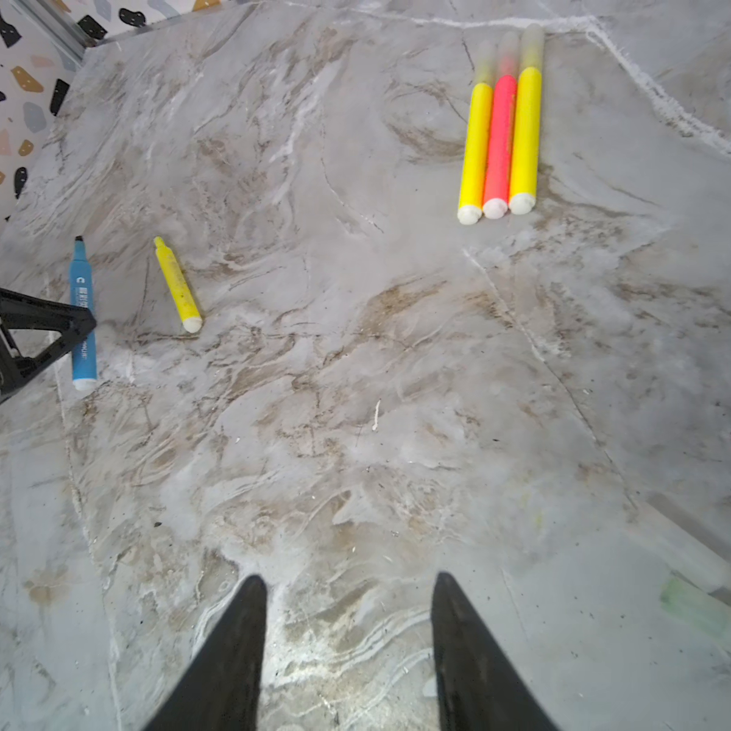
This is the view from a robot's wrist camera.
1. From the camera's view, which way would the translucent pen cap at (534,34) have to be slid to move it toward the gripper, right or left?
left
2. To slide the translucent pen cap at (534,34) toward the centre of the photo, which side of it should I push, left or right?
right
